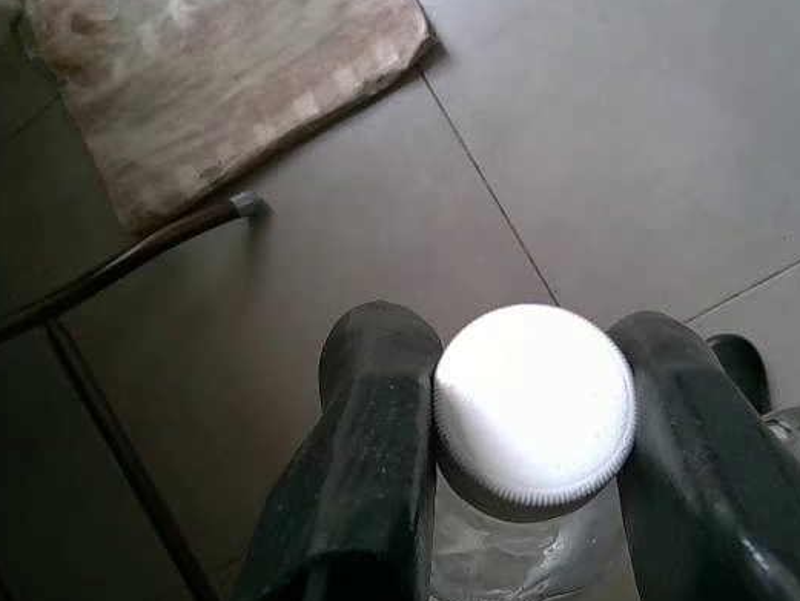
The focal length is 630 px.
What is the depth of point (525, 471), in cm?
7.6
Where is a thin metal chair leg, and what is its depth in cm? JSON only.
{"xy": [117, 441], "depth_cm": 64.6}
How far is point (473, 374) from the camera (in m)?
0.082
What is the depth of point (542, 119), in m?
0.628
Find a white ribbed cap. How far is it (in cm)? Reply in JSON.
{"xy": [533, 391], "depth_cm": 8.0}
